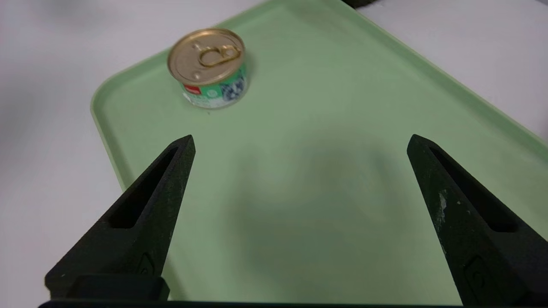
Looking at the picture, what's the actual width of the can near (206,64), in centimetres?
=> 6.2
